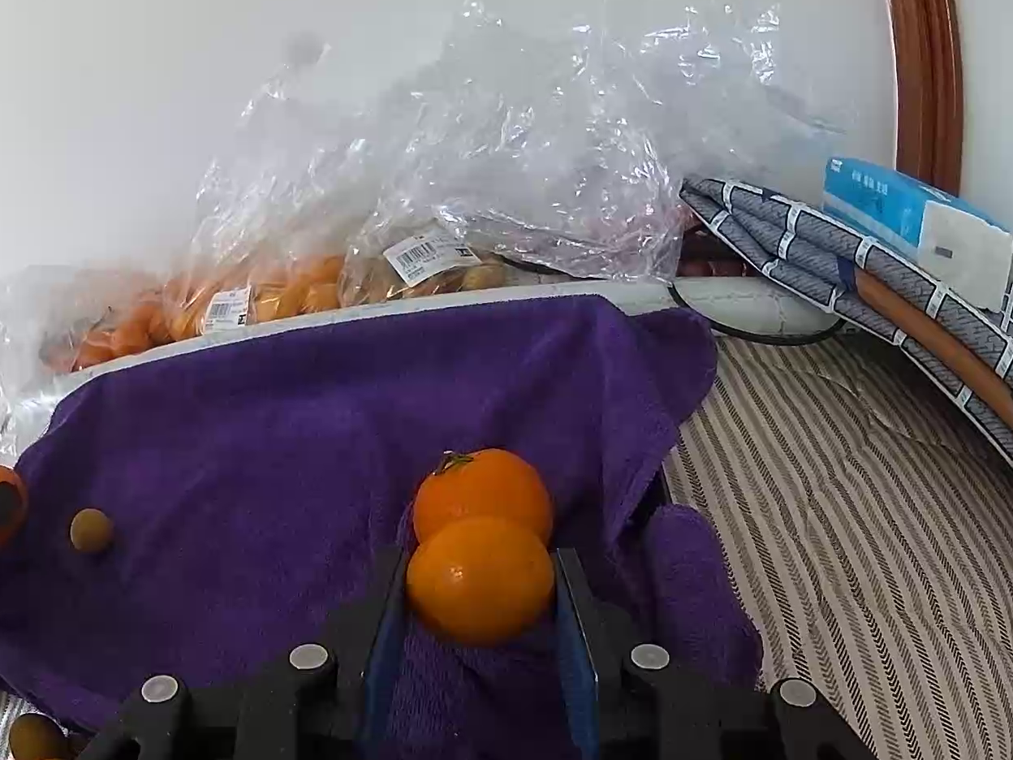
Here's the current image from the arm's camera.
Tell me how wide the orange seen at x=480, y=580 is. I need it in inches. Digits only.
1.2
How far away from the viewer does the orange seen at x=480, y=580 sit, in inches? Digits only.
3.9
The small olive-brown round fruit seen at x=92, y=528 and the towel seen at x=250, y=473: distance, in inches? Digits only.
3.5
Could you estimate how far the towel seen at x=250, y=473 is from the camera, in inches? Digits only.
8.5
